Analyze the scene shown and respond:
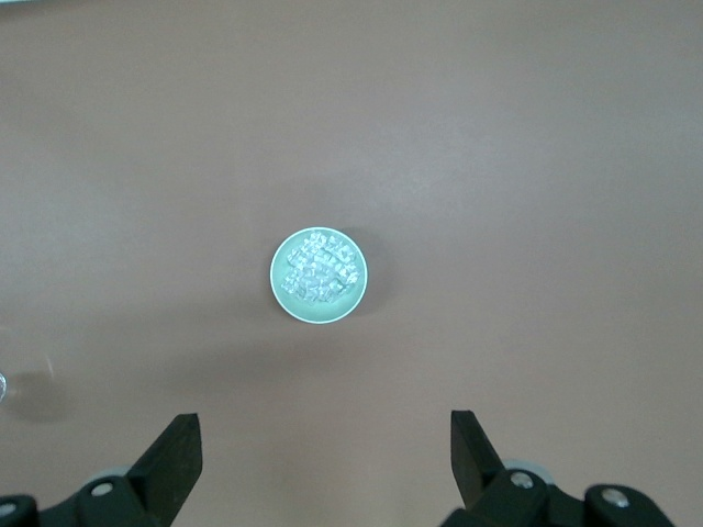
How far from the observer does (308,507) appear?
2.217ft

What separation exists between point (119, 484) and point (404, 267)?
0.551m

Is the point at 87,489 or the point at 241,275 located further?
the point at 241,275

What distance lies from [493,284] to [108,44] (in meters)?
0.665

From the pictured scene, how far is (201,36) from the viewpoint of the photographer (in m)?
0.606

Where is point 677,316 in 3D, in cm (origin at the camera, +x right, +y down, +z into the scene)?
(49.4, 7.9, 64.3)

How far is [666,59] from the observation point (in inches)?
23.88

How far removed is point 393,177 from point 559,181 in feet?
0.805

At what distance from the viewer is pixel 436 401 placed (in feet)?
2.156

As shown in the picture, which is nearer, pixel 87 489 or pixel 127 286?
pixel 87 489

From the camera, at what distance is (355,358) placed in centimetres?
65.1

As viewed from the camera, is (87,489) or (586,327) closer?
(87,489)

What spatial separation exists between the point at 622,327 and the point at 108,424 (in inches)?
32.01

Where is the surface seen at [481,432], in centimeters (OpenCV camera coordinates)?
(3.9, 5.0, 12.8)

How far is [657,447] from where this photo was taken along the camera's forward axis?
2.177 feet

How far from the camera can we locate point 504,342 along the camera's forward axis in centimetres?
64.8

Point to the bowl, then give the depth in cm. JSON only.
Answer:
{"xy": [320, 314], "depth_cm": 60.6}

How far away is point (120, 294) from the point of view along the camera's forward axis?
0.643 metres
